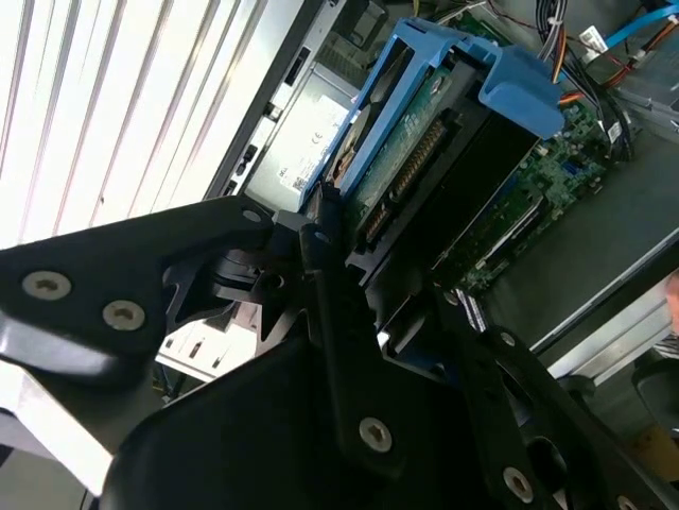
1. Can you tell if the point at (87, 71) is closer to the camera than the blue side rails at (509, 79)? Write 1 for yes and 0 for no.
0
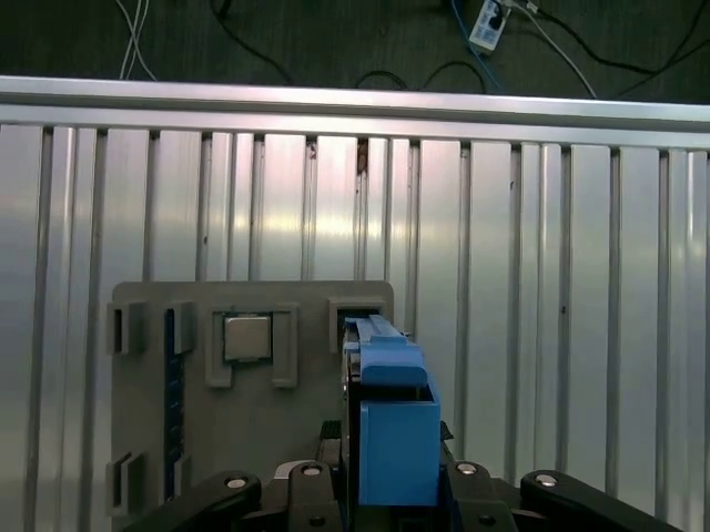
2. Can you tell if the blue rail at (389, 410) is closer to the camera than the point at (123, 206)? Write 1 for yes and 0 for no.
1
